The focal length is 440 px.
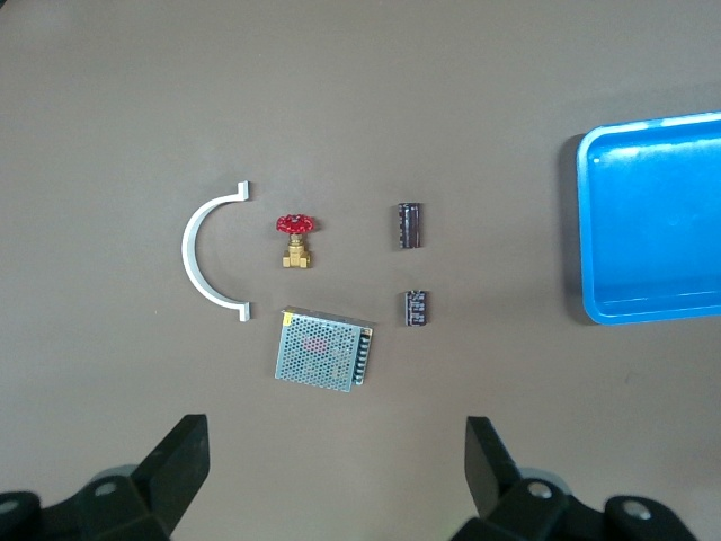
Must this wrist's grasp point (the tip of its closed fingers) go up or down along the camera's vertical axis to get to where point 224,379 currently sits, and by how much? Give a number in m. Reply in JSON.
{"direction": "down", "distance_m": 0.097}

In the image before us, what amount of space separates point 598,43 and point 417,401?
553mm

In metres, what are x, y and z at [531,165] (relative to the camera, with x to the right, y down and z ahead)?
(0.229, -0.151, 0.597)

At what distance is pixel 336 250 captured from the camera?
0.631 meters

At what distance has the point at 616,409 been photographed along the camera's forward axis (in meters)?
0.639

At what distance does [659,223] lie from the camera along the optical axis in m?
0.596

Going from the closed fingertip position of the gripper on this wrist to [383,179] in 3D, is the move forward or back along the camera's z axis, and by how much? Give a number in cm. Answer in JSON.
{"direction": "forward", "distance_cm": 44.8}

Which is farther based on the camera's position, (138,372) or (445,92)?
(138,372)

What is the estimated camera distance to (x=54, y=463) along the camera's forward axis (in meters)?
0.708

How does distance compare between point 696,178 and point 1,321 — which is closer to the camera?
point 696,178

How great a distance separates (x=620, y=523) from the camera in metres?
0.092

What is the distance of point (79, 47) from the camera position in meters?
0.611

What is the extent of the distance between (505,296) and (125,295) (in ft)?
1.857

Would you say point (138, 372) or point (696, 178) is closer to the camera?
point (696, 178)

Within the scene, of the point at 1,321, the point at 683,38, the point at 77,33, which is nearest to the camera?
the point at 683,38

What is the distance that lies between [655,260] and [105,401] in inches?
33.45

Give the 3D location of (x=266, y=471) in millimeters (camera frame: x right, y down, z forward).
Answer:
(-155, 311, 688)

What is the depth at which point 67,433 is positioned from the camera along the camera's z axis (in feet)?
2.294

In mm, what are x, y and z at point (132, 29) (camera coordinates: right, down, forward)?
(-323, -342, 603)

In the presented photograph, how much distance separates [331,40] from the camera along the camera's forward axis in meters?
0.590

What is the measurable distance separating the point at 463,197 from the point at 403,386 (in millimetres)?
288

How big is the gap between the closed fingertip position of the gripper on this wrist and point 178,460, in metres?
0.058

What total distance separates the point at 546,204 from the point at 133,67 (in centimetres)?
61.1

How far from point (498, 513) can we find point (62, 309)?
0.758 m

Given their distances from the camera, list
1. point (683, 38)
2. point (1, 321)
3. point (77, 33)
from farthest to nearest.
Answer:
1. point (1, 321)
2. point (77, 33)
3. point (683, 38)

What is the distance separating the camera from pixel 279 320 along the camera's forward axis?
65.1 cm

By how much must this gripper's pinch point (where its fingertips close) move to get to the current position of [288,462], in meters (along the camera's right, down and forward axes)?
(-0.108, 0.232, 0.519)
